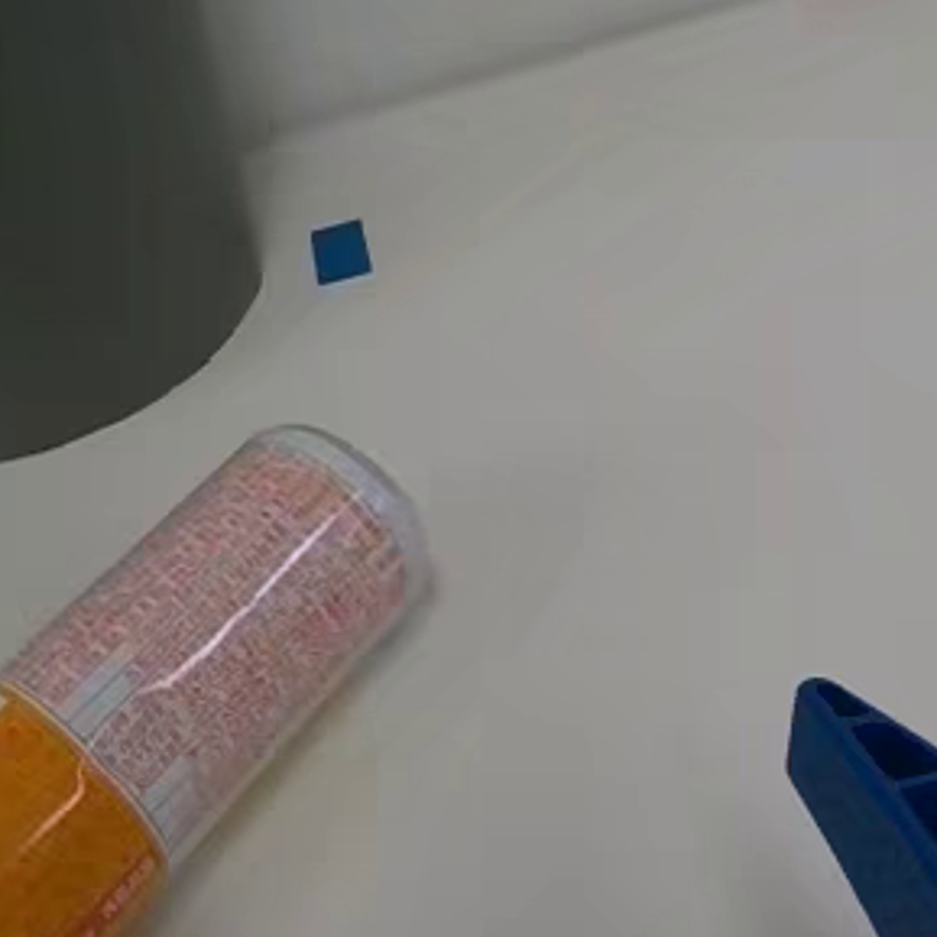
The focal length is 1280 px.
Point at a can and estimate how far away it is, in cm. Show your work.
Location: (134, 734)
Edge pixels: (37, 637), (227, 808)
Apparent size = sqrt((227 - 37)^2 + (808 - 637)^2) = 256 px
Physical size ≈ 5.0 cm
Depth = focal length * physical size / apparent size = 1280 * 5.0 / 256 = 25.0 cm
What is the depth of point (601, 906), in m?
0.233
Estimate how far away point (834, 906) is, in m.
0.222
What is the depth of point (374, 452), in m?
0.354
